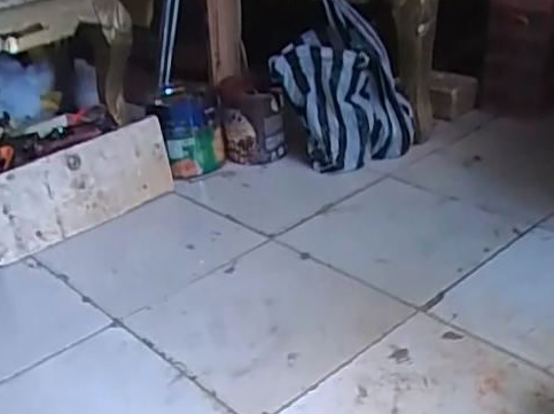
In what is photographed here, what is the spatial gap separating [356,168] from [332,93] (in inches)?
6.02

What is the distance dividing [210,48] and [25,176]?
589mm

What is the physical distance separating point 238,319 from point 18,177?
43.5cm

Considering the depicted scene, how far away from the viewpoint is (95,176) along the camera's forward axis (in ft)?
3.920

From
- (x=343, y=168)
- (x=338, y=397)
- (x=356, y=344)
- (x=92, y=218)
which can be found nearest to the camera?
(x=338, y=397)

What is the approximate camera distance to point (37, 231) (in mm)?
1139

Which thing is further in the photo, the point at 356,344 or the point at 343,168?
the point at 343,168

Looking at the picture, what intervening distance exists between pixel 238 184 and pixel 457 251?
453 mm

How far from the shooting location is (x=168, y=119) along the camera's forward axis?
1.288 metres

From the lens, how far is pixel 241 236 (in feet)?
3.755

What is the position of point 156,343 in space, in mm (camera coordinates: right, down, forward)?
(-161, 182, 918)

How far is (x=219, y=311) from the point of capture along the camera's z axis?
97.5 cm

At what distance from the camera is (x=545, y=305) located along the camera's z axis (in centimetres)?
91.1

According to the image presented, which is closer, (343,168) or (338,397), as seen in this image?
(338,397)

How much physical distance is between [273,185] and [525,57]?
1.997 feet

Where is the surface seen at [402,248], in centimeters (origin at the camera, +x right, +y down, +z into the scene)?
(19.2, 6.4, 106.9)

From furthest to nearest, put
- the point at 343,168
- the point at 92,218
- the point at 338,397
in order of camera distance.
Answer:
the point at 343,168
the point at 92,218
the point at 338,397

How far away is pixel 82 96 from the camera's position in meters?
1.678

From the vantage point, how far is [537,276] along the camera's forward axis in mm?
976

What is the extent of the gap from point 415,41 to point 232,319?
703mm

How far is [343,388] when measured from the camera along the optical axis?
819mm

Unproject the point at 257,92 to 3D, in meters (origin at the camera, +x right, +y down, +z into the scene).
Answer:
(-0.037, -0.217, 1.321)
